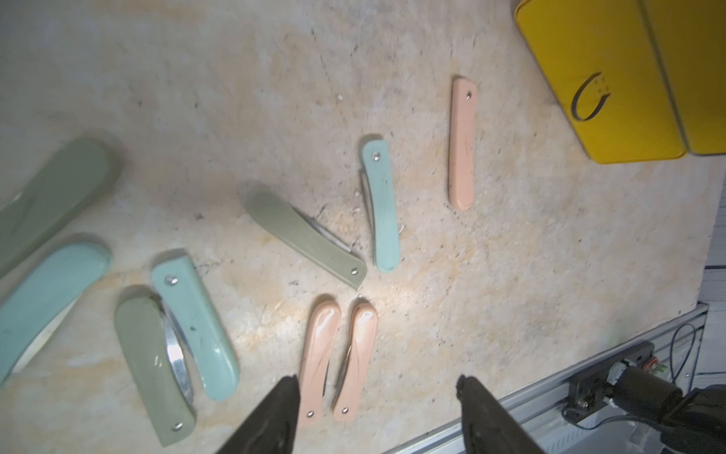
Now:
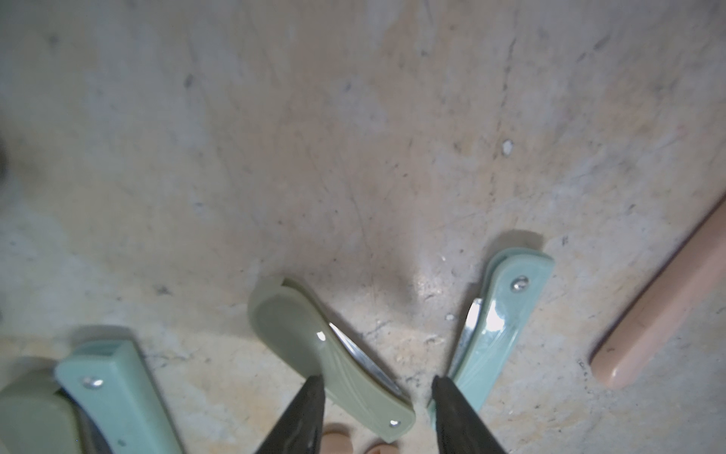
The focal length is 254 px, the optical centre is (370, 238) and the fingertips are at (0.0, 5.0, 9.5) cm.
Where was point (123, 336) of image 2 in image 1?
[181, 255]
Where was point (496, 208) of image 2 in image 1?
[350, 126]
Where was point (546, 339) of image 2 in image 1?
[418, 194]
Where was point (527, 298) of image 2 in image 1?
[383, 162]
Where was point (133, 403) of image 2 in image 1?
[196, 292]
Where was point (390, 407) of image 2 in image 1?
[347, 259]
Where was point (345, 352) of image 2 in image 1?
[307, 225]
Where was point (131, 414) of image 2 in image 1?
[196, 301]
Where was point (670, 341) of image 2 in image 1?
[486, 177]
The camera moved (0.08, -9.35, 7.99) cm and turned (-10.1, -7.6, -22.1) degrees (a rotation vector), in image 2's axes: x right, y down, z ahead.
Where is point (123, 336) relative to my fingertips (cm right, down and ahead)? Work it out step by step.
In image 1: (181, 255)
Lens distortion: small
Without the rotation = (181, 255) rotated by (10.1, 7.6, 22.1) degrees = (239, 149)
Disparity in y = 149 - 336 = -187 px
Pixels from centre = 149 - 238 = -89 px
Depth = (focal length * move down - pixels from centre * move ahead) / disparity = (254 * (-9.35) - (-89) * 7.99) / (-187) = (-2374.9 - (-711.11)) / (-187) = -1663.79 / (-187) = 8.9 cm
Right of the camera: about -8.7 cm
Down from the camera: about 3.2 cm
From the fingertips = (right, down, depth) - fingertips = (-8.7, 3.2, 8.9) - (0.0, 5.0, 9.5) = (-8.7, -1.8, -0.6) cm
If I closed now, would that point be between the fingertips? no
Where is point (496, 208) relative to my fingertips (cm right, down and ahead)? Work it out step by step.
In image 1: (350, 126)
Lens distortion: small, but non-square pixels can throw off triangulation
Depth: about 8.8 cm
Right of the camera = (x - centre x) * depth / focal length = (496 - 370) * 8.8 / 254 = 4.4 cm
Down from the camera = (y - centre y) * depth / focal length = (208 - 238) * 8.8 / 254 = -1.0 cm
From the fingertips = (right, down, depth) - fingertips = (4.4, -1.0, 8.8) - (0.0, 5.0, 9.5) = (4.4, -6.0, -0.7) cm
If I closed now, would that point be between the fingertips? no
